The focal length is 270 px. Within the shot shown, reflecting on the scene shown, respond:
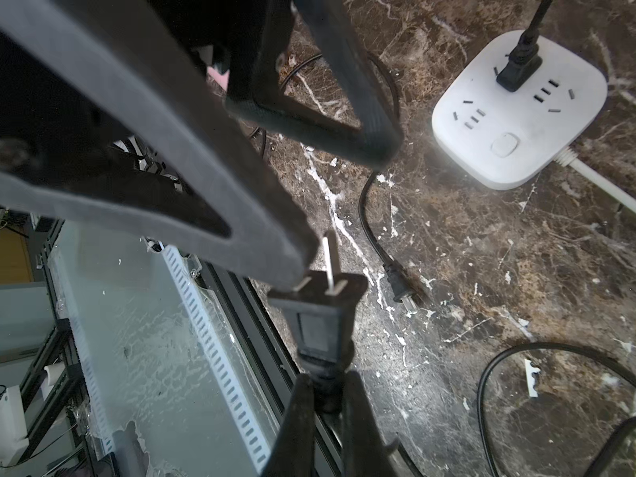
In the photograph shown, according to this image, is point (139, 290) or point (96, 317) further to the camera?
point (96, 317)

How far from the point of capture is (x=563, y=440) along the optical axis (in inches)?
7.98

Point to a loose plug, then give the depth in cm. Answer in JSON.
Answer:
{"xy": [399, 289], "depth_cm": 25.1}

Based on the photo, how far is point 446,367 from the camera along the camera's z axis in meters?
0.25

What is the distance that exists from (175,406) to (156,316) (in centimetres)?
14.2

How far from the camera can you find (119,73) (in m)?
0.04

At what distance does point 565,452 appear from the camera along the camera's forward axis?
202 millimetres

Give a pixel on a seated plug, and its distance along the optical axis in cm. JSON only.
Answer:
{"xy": [518, 70], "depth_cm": 19.3}

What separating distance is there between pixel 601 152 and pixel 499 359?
0.568 ft

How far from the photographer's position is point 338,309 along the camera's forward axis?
0.225 ft

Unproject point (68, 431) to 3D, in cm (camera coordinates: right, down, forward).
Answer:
(-56.3, 40.8, 62.7)

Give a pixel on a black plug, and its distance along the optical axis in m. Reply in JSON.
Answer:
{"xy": [321, 318], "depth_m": 0.072}

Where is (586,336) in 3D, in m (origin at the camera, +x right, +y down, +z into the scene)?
(0.208, 0.070, 0.199)

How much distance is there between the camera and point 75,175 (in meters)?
0.06

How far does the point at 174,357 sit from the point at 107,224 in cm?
46.7

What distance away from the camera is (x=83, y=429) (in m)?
0.59

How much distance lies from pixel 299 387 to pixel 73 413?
0.83m

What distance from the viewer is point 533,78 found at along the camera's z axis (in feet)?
0.66

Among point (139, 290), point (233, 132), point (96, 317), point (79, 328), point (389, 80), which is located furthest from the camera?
point (79, 328)

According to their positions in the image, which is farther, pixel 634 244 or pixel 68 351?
pixel 68 351

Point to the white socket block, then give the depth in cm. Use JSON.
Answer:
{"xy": [520, 112], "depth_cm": 20.2}
